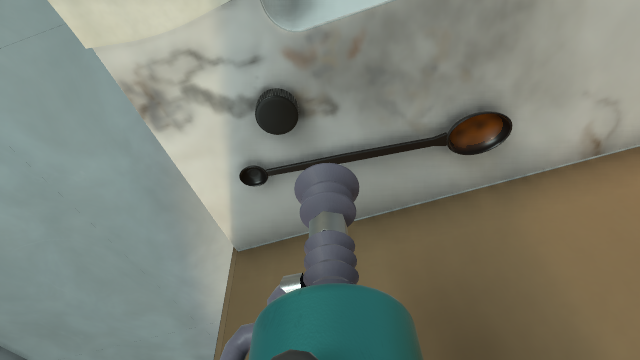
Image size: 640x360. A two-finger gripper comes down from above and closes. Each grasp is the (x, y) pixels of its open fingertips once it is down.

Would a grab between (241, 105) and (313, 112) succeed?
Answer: Yes

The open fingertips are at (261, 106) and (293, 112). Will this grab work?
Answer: No

